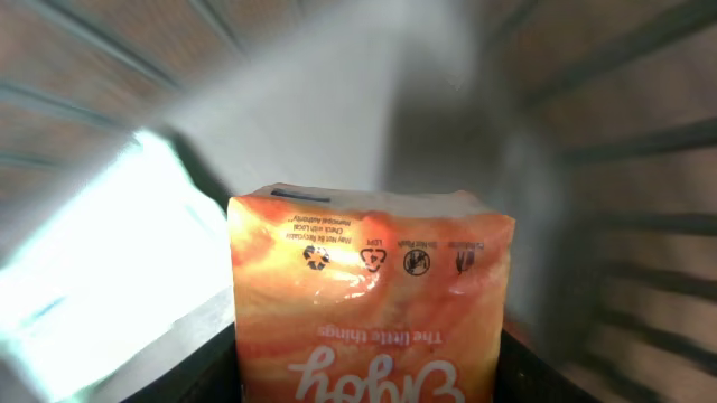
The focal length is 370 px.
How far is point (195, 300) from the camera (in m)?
0.178
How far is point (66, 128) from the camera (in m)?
0.152
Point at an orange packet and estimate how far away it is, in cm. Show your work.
Position in the image: (372, 269)
Endpoints: (234, 292), (504, 295)
Size in the image = √((504 − 234)² + (295 − 292)²) = 270 px
Physical size ≈ 5.0 cm
Distance = focal length × physical size ÷ size in the image = 370 × 5.0 ÷ 270 = 6.9 cm
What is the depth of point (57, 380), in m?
0.182
